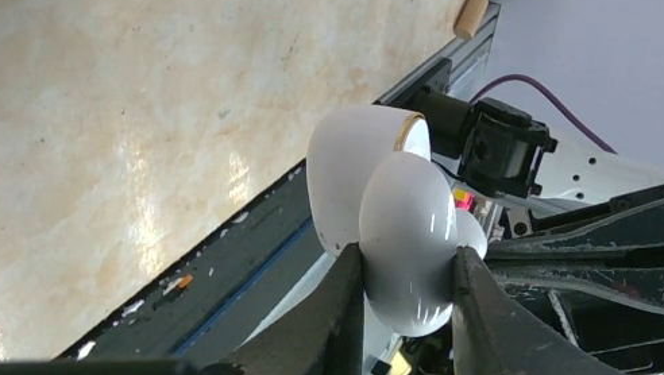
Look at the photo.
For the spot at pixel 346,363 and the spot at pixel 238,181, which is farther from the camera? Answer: the spot at pixel 238,181
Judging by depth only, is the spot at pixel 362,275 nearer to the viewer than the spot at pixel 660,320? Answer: yes
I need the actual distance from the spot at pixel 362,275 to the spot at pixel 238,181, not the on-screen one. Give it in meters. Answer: 0.254 metres
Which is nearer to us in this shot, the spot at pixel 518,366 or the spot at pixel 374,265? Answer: the spot at pixel 518,366
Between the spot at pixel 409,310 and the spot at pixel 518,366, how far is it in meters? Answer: 0.060 metres
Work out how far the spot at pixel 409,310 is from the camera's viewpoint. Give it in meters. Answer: 0.133 metres
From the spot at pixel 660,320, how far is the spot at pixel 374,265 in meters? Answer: 0.141 metres
